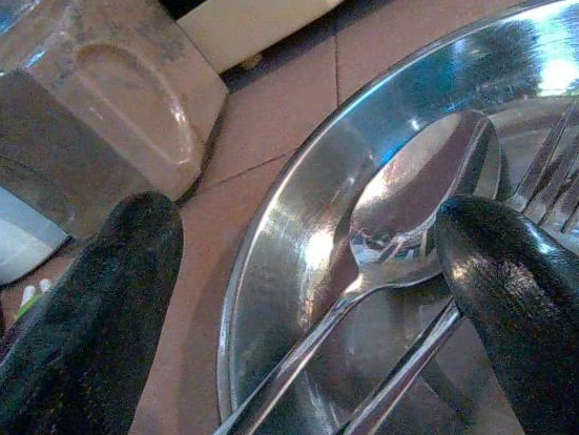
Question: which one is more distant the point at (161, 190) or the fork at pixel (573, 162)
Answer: the point at (161, 190)

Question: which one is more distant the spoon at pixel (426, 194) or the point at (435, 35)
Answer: the point at (435, 35)

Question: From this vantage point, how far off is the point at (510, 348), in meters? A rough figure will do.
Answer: 0.07 m

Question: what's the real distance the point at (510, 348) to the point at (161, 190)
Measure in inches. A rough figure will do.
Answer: 7 in

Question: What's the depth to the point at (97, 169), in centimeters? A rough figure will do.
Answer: 21 cm

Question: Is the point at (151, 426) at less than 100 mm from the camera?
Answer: nope

